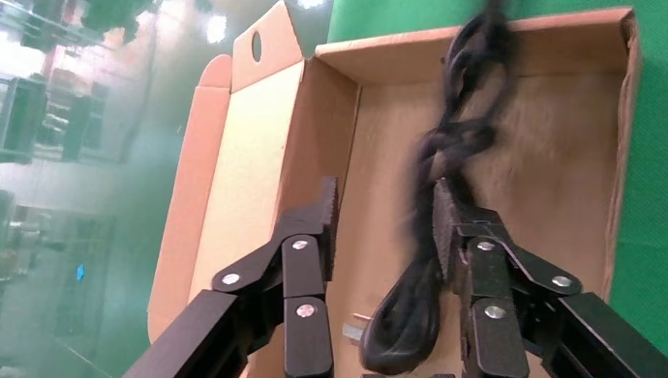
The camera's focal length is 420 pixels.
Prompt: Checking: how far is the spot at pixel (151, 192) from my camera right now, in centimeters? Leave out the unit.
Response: 50.1

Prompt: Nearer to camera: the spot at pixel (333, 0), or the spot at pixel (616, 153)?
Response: spot at pixel (616, 153)

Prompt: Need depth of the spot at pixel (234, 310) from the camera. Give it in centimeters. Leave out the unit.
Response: 10.2

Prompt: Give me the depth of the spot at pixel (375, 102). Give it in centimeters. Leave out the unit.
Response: 28.9

